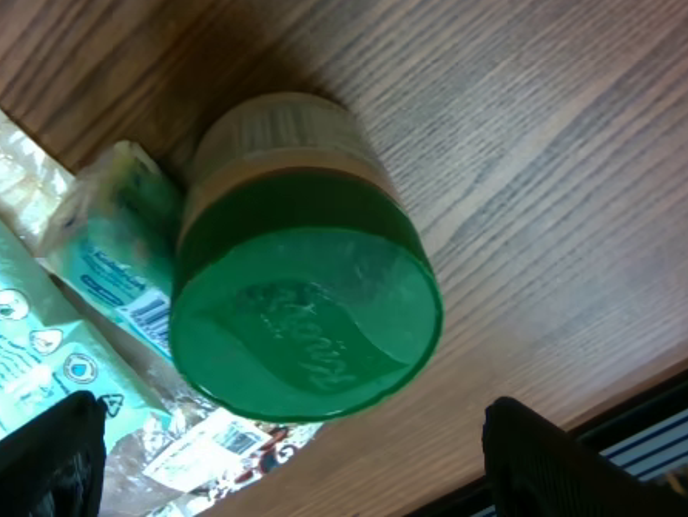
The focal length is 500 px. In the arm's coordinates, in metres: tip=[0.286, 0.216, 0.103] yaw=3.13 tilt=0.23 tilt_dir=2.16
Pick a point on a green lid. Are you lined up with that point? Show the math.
Green lid: at (307, 310)
Going straight down, the gripper lands at: (290, 322)
Offset right in the picture ≈ 0.004 m
Offset up in the picture ≈ 0.003 m
Picture right, in the arm's axes = (cos(yaw), sin(yaw)) = (cos(3.13), sin(3.13)) = (-1.000, 0.012)
Picture up, in the arm's axes = (-sin(yaw), cos(yaw)) = (-0.012, -1.000)
Move = offset right · picture right + offset up · picture up = 0.004 · (-1.000, 0.012) + 0.003 · (-0.012, -1.000) = (-0.004, -0.003) m
Goal = tip + move = (0.286, 0.216) + (-0.004, -0.003) = (0.282, 0.213) m
Distance to move = √((-0.004)² + (-0.003)²) = 0.005 m
Lined up (within 0.02 m)? 0.005 < 0.02, so yes
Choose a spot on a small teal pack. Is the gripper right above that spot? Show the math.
Small teal pack: at (105, 247)
Going straight down, the gripper lands at: (290, 322)
Offset right in the picture ≈ -0.047 m
Offset up in the picture ≈ 0.002 m
Picture right, in the arm's axes = (cos(yaw), sin(yaw)) = (cos(3.13), sin(3.13)) = (-1.000, 0.012)
Picture up, in the arm's axes = (-sin(yaw), cos(yaw)) = (-0.012, -1.000)
Move = offset right · picture right + offset up · picture up = -0.047 · (-1.000, 0.012) + 0.002 · (-0.012, -1.000) = (0.047, -0.003) m
Goal = tip + move = (0.286, 0.216) + (0.047, -0.003) = (0.333, 0.213) m
Distance to move = √(0.047² + (-0.003)²) = 0.047 m
Lined up (within 0.02 m)? 0.047 ≥ 0.02, so no
